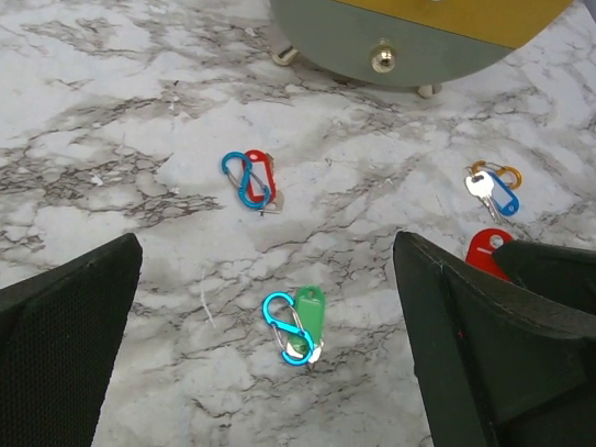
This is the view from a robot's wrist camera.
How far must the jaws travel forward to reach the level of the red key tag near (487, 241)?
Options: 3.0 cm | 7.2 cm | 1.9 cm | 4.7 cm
3.0 cm
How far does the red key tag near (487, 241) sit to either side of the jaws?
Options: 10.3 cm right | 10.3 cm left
10.3 cm right
